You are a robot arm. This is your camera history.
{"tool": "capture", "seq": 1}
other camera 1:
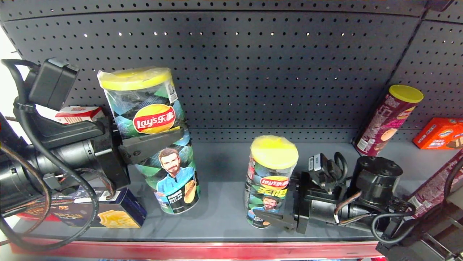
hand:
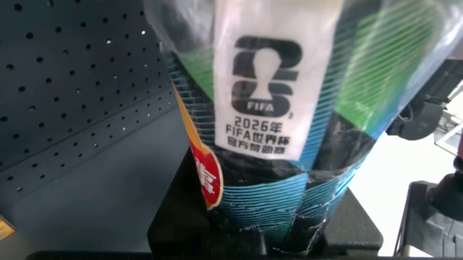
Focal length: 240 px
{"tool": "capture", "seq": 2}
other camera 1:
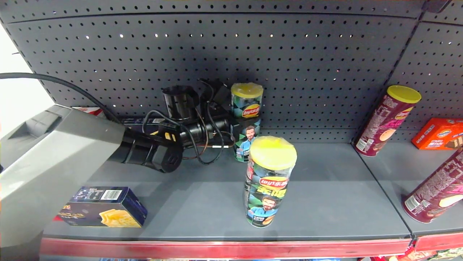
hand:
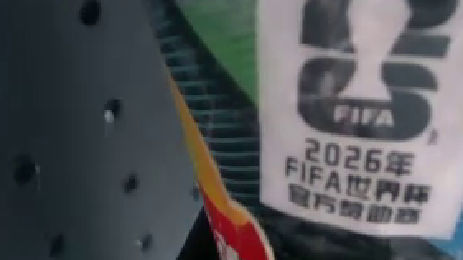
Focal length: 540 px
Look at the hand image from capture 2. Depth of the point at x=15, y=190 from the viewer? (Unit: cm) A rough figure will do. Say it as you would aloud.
Eleven centimetres

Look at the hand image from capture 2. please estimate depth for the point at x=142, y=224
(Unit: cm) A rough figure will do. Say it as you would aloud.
Fifteen centimetres

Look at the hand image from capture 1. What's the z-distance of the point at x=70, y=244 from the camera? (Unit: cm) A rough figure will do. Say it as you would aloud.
Twenty-six centimetres

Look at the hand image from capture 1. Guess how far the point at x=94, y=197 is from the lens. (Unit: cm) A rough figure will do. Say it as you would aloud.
Thirty-one centimetres

